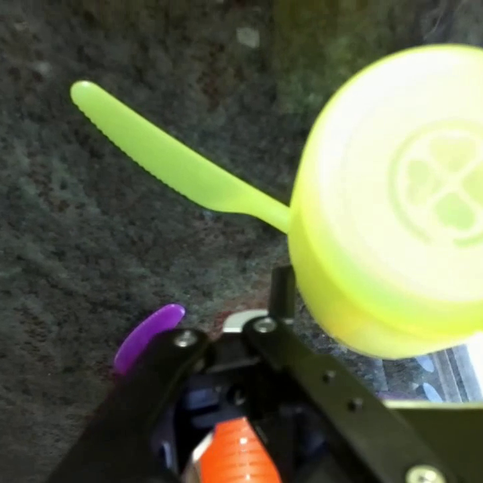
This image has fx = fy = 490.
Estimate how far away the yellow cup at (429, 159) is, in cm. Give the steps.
True size ≈ 5.5 cm
Endpoints: (401, 52), (475, 332)
Apparent size = √((475 - 401)² + (332 - 52)²) = 290 px
Depth = focal length · true size / apparent size = 490 · 5.5 / 290 = 9.3 cm
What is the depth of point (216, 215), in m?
0.219
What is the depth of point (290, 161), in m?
0.200
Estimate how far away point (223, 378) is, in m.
0.113
